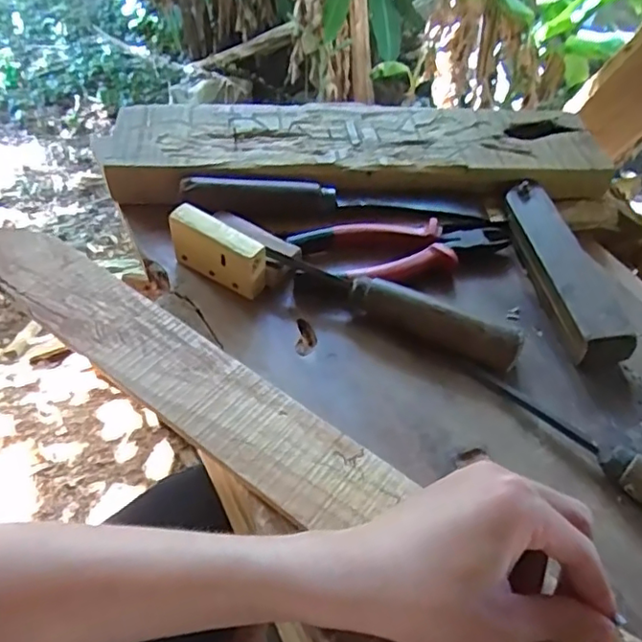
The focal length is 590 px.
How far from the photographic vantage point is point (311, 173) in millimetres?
517

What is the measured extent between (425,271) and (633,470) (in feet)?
0.685

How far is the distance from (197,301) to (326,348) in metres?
0.108

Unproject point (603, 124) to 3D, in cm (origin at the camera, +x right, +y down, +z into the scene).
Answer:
(39.7, -27.7, 83.6)

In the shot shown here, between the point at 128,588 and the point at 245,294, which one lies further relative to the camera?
the point at 245,294

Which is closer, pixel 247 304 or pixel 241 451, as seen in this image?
pixel 241 451

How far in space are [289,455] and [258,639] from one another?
2.483ft

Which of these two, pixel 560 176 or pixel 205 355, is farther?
pixel 560 176

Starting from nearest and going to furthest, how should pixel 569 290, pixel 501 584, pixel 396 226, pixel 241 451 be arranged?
1. pixel 501 584
2. pixel 241 451
3. pixel 569 290
4. pixel 396 226

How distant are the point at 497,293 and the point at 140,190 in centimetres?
31.6

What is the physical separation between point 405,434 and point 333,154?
27.2 cm

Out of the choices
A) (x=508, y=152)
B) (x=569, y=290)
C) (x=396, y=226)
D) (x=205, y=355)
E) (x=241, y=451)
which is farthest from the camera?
(x=508, y=152)

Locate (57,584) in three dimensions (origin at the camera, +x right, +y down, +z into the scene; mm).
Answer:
(-124, 124, 279)

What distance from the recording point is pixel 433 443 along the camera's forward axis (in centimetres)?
37.8

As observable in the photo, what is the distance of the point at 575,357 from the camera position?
42.3 centimetres

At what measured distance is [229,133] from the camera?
548 millimetres

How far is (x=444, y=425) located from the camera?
38.5 cm

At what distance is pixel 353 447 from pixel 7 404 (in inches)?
52.21

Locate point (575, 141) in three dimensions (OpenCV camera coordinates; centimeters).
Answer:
(24.8, -17.5, 57.8)

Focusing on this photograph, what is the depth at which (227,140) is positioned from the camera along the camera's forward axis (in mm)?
541

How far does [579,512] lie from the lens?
0.297m

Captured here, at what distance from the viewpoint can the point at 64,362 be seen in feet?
5.212

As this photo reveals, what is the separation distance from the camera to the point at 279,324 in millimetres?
441
